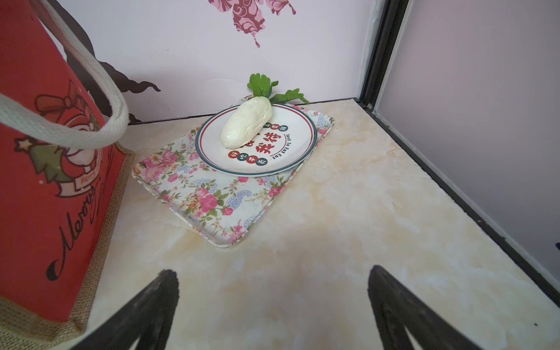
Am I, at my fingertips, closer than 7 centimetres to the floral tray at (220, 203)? No
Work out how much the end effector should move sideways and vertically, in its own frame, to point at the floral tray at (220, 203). Left by 7.1 centimetres and down by 6.7 centimetres
